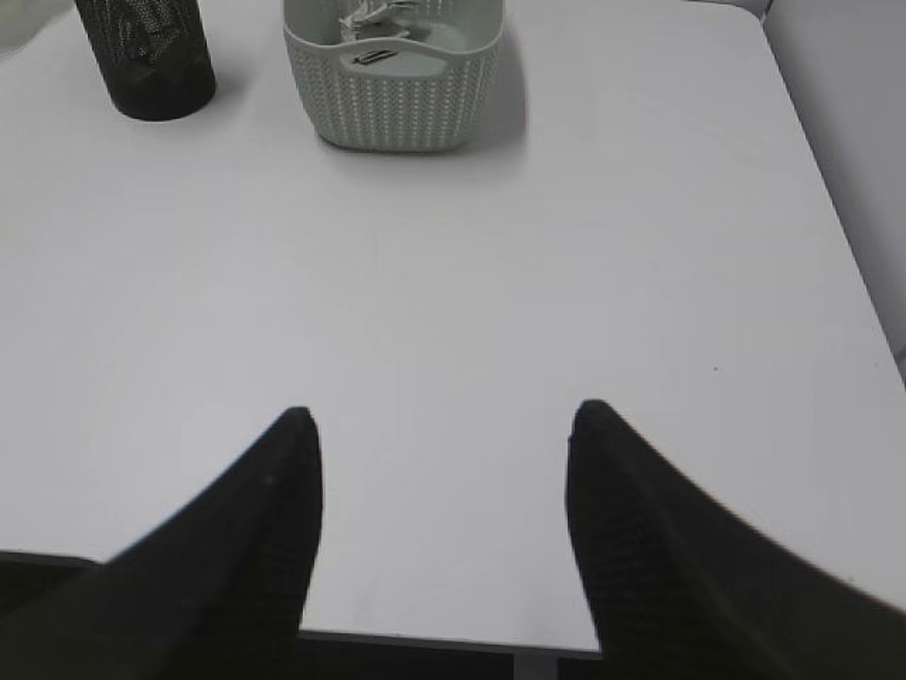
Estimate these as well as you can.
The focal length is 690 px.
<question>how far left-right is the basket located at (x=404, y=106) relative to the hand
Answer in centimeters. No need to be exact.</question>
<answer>From here, 2 centimeters to the left.</answer>
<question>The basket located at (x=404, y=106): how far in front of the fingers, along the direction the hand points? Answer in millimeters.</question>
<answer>About 377 millimeters.</answer>
